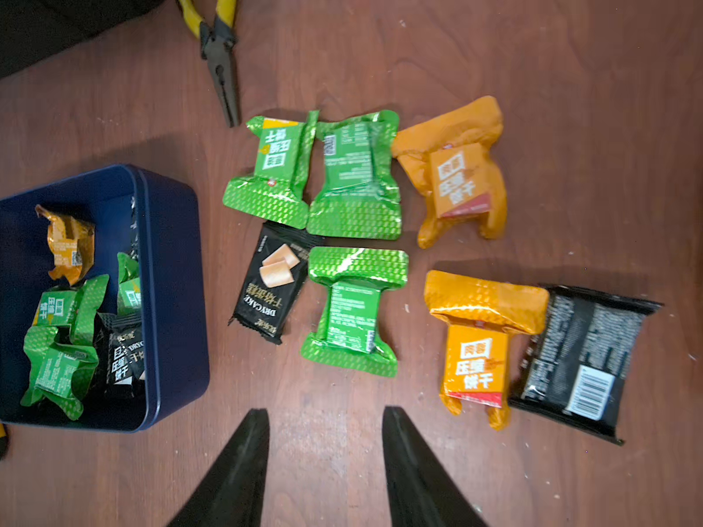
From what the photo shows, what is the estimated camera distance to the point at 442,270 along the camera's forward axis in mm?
207

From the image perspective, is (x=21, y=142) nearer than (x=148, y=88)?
No

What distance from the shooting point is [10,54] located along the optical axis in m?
0.291

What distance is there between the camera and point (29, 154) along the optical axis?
31.4 cm

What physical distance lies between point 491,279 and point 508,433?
0.298ft

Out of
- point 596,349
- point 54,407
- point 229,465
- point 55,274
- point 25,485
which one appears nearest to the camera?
point 229,465

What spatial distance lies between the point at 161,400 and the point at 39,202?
22.6 centimetres

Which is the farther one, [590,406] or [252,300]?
[252,300]

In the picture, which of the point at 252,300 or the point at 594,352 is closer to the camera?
the point at 594,352

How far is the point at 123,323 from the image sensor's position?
9.02 inches

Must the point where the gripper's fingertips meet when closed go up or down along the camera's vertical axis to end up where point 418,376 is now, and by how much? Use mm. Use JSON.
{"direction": "down", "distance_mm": 23}

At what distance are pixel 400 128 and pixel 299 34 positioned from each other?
0.385 ft

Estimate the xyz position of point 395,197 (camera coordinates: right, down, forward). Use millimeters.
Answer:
(29, -43, 206)

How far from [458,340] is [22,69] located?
53.8 centimetres

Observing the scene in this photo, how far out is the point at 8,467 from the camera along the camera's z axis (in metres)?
0.316

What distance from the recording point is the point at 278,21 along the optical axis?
244 mm

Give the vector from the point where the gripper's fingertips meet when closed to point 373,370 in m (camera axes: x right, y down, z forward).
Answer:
(0.020, 0.017, 0.107)

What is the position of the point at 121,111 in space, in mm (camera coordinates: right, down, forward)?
(-234, -144, 283)

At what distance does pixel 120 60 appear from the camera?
28.5 centimetres

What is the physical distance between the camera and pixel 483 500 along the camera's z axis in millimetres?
198

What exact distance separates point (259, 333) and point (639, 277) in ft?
0.798

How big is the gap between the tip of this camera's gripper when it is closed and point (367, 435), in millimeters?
138

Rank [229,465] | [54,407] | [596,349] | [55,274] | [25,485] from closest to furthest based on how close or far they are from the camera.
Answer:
1. [229,465]
2. [596,349]
3. [54,407]
4. [55,274]
5. [25,485]

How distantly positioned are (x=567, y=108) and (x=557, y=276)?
0.099m

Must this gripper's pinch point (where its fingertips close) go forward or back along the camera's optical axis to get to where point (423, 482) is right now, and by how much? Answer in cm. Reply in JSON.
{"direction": "back", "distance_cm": 2.3}

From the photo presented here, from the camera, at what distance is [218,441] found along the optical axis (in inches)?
9.73

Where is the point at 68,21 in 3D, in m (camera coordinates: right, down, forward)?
(-0.277, -0.221, 0.266)
